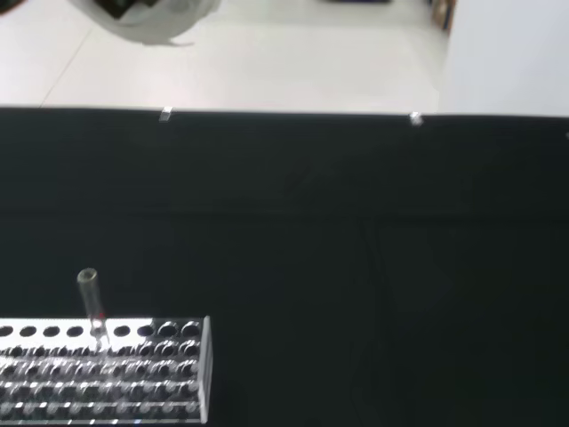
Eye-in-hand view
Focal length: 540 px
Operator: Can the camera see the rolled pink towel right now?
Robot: nope
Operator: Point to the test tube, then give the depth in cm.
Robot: (90, 299), 53.3 centimeters
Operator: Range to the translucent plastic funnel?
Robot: This photo doesn't show any translucent plastic funnel.
